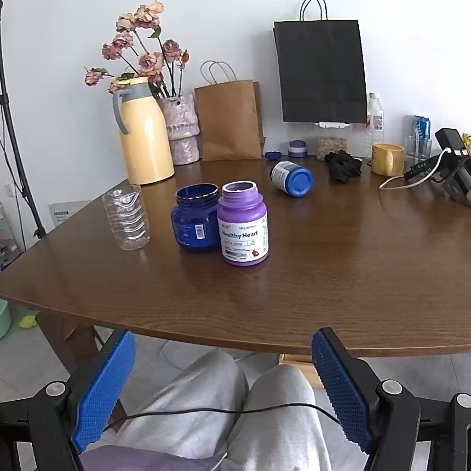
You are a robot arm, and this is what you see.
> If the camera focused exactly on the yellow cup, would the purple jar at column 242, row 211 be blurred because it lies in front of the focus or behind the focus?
in front of the focus
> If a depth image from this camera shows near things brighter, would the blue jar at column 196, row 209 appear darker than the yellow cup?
no
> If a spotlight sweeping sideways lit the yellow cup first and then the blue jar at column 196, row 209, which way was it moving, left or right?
left
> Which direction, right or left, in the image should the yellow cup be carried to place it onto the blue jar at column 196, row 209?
left
